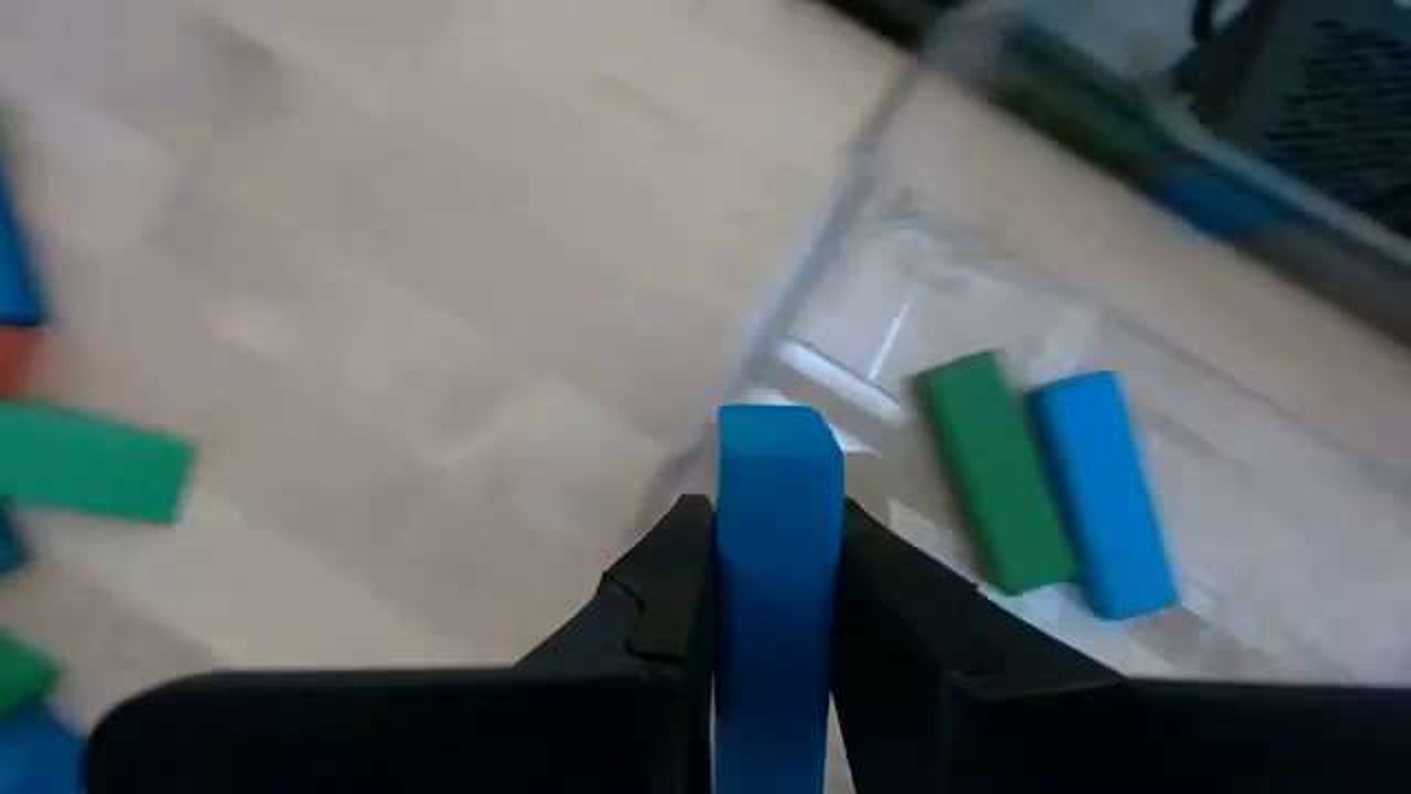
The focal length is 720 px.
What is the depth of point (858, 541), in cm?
8.8
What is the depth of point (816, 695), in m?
0.09
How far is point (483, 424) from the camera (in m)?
0.24
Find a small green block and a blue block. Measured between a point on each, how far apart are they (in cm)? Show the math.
Small green block: at (27, 669), depth ≈ 23.0 cm
Blue block: at (1081, 406), depth ≈ 21.9 cm
Offset across the image ≈ 34.6 cm
Depth offset = 23.0 - 21.9 = 1.1 cm
Straight-line distance = √(offset across the image² + depth offset²) = √(34.6² + 1.1²) = 34.6 cm
